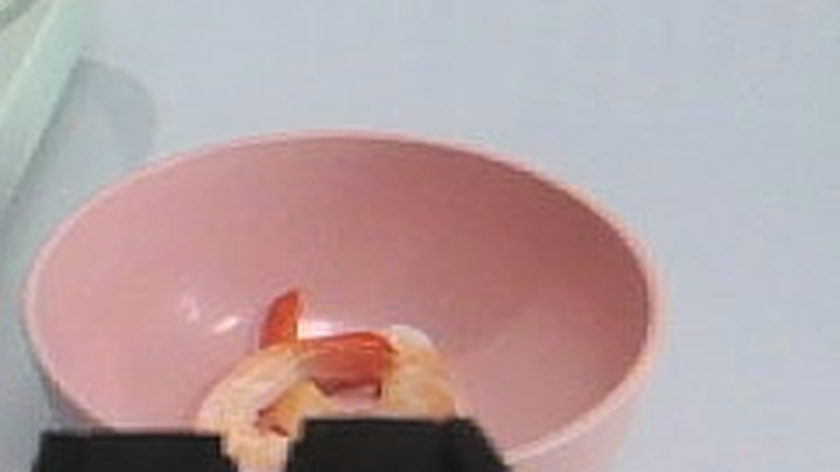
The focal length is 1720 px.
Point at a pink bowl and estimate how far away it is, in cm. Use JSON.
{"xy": [435, 236], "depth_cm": 41.0}
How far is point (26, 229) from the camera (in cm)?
49.1
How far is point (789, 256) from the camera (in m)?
0.474
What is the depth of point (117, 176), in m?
0.520
